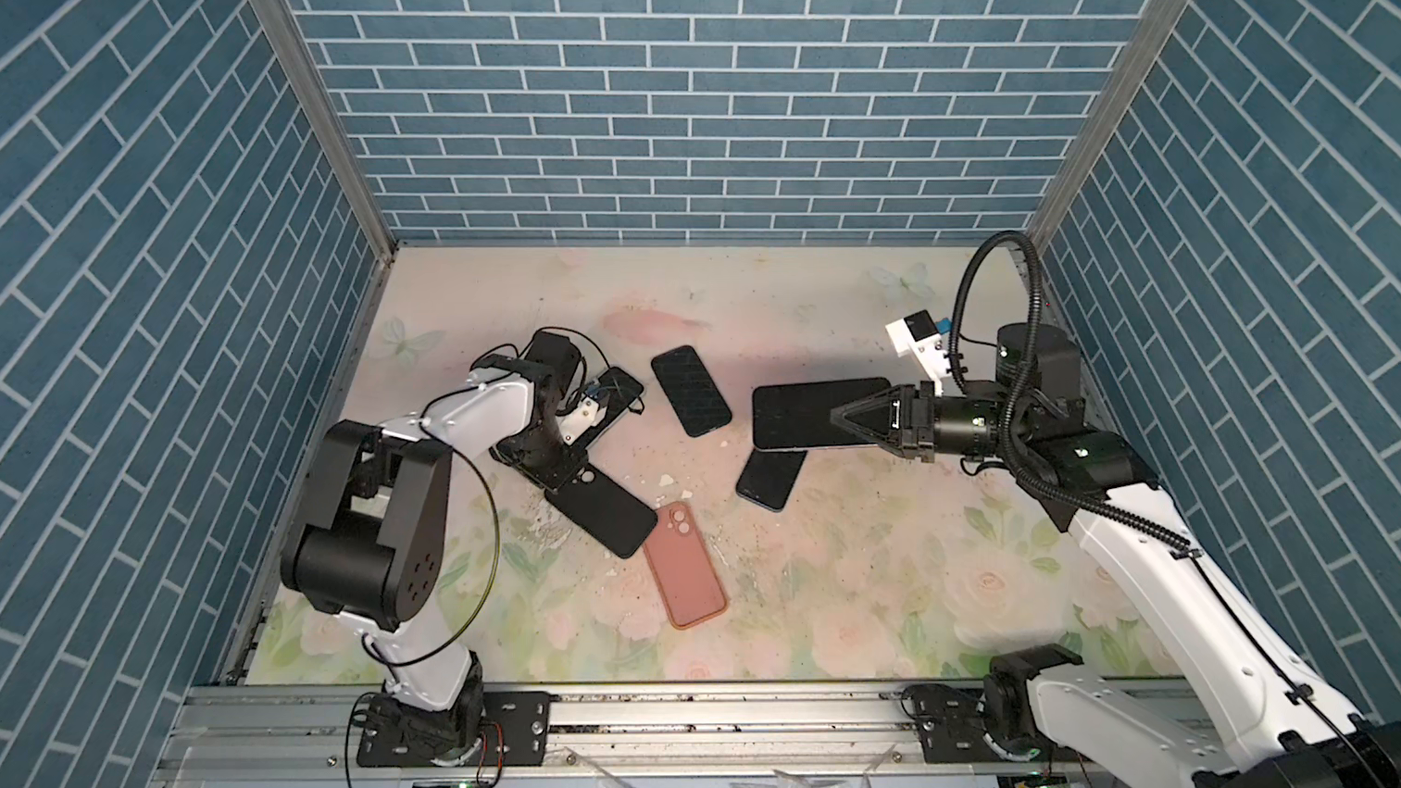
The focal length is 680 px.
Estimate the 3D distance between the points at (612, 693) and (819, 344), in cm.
57.9
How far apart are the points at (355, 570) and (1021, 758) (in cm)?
70.7
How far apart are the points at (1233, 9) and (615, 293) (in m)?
0.917
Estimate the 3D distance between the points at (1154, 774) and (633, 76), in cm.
95.8
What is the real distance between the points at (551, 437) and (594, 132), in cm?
52.5
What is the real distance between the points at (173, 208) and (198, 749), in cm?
59.1
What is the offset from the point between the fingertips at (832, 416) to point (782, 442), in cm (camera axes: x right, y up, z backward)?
-5.1, -2.8, -0.7
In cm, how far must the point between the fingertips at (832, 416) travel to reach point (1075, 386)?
22.3
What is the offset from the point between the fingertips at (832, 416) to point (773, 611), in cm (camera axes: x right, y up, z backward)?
-4.5, -26.1, -13.1
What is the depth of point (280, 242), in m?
0.954
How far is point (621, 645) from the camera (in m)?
0.811
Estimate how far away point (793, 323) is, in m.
1.129
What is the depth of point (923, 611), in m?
0.838
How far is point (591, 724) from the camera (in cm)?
76.8
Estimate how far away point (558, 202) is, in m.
1.203
